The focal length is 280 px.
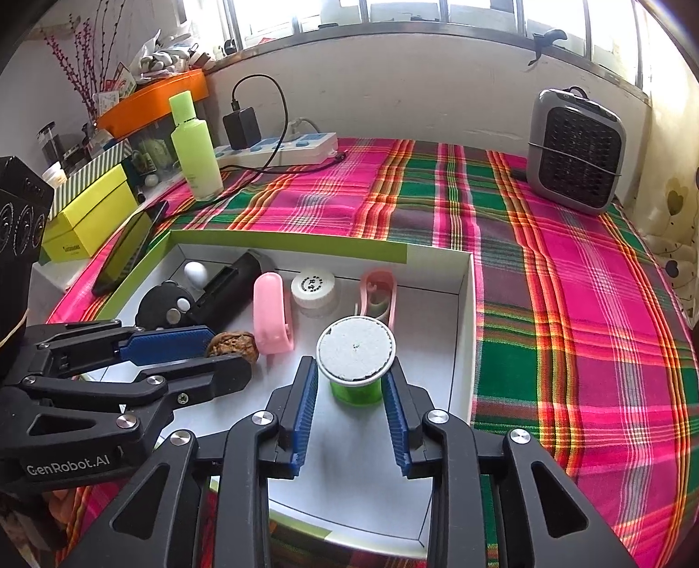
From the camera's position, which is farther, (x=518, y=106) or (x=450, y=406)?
(x=518, y=106)

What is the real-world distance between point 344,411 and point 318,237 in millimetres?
102

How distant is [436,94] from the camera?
0.392 metres

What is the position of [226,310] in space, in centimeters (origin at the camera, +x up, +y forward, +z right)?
(-1.6, 16.2, -7.8)

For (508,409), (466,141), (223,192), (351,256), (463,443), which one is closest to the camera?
(463,443)

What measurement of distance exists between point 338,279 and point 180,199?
1.088 feet

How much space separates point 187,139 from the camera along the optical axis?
265 millimetres

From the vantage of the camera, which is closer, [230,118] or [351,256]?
[351,256]

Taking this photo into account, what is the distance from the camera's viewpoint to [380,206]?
250mm

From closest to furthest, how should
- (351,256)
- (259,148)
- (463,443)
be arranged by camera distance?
1. (463,443)
2. (351,256)
3. (259,148)

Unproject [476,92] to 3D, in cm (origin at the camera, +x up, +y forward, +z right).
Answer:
(34.1, 36.1, 22.4)

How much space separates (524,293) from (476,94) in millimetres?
409

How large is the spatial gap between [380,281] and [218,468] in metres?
0.127

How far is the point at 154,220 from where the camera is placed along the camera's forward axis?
0.943 feet

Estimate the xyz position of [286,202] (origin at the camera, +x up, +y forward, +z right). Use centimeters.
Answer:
(8.5, 27.3, -6.5)

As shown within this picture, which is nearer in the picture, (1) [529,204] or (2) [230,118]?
(1) [529,204]

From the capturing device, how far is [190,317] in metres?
0.152

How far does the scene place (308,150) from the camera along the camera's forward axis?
1.110 feet

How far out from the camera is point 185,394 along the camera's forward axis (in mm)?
88

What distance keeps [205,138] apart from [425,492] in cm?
40.0

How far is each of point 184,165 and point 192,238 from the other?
16.4cm

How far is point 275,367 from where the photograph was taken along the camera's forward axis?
0.480ft

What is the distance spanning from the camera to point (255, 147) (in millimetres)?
375
